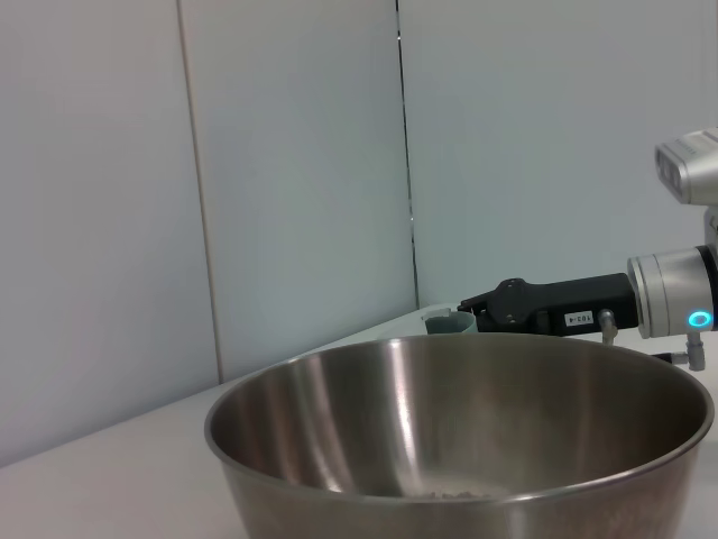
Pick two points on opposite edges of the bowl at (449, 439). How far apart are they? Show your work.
Physical span ≈ 18.6 cm
Opposite edges: (205, 436), (705, 436)
Span in the image = 705 - 205 = 500 px
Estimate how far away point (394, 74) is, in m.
0.94
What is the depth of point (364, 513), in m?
0.22
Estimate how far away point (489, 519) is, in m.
0.21
